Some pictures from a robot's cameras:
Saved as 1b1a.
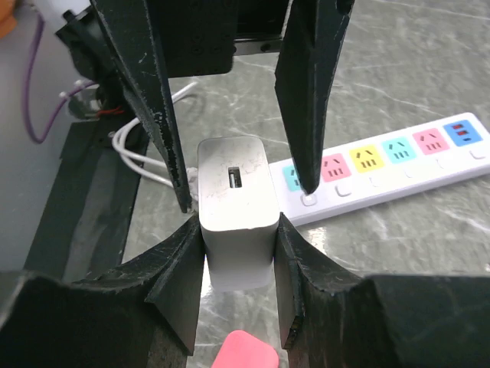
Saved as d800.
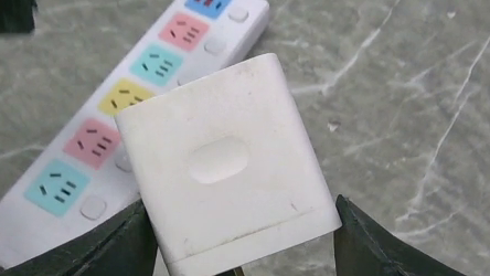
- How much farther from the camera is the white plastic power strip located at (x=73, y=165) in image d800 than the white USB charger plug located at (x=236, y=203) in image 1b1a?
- 196 mm
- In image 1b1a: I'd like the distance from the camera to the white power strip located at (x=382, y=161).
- 359 mm
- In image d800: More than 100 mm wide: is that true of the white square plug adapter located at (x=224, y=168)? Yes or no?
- No
